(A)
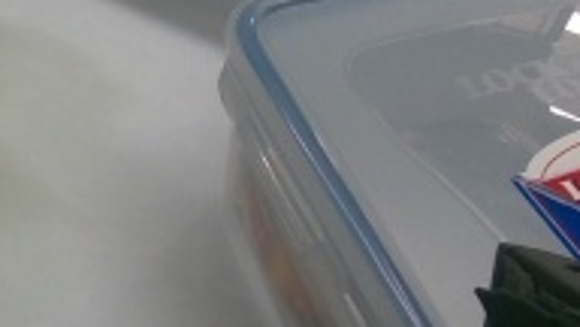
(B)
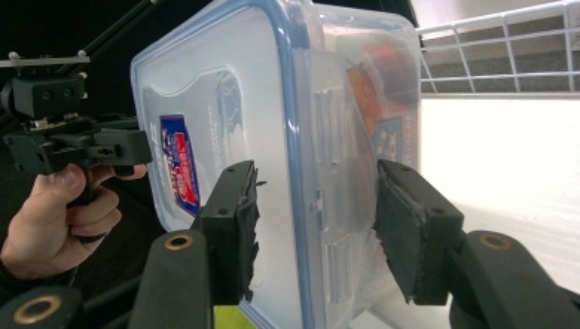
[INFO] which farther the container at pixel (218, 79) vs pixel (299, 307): The container at pixel (218, 79)
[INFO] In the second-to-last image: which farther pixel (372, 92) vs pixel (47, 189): Pixel (47, 189)
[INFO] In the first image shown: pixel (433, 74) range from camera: 16 centimetres
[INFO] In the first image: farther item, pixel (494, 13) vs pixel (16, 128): Pixel (16, 128)
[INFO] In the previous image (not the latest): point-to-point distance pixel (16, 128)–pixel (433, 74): 14 centimetres
